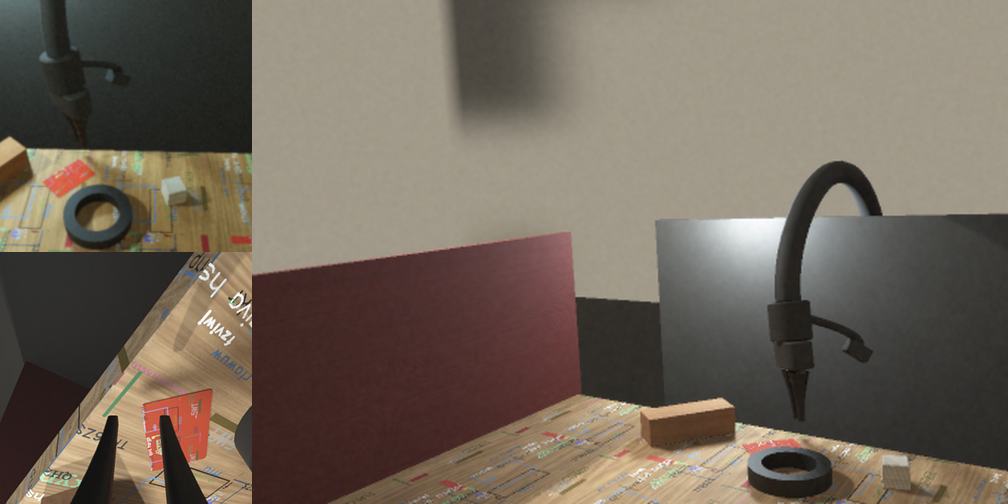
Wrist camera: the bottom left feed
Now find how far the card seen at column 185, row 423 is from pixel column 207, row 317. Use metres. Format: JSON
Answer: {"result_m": 0.088}
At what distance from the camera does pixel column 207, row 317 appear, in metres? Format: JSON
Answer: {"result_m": 0.130}
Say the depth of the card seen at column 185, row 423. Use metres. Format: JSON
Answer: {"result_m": 0.179}
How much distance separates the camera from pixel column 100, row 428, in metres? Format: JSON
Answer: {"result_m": 0.169}
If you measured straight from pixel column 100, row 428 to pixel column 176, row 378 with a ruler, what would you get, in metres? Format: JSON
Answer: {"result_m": 0.067}
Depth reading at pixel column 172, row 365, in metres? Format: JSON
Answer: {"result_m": 0.146}
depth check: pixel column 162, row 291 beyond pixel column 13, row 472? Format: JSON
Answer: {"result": true}
